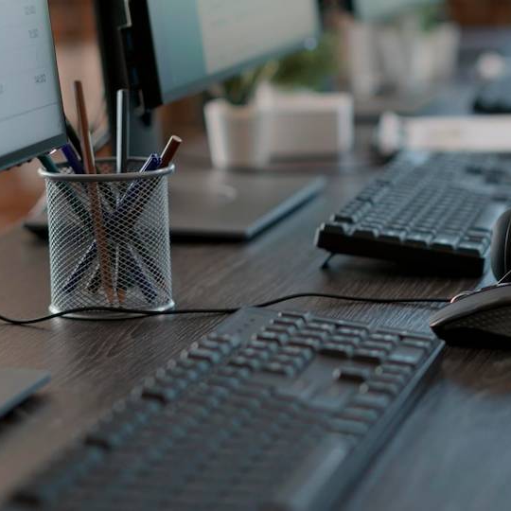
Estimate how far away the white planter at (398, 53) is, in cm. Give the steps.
Opposite edges: (340, 57), (457, 53)
Real span ≈ 23.7 cm
Span in the image = √((457 − 340)² + (57 − 53)²) = 117 px
Focal length ≈ 1040 px
Depth = focal length × real span / span in the image = 1040 × 23.7 / 117 = 210.7 cm
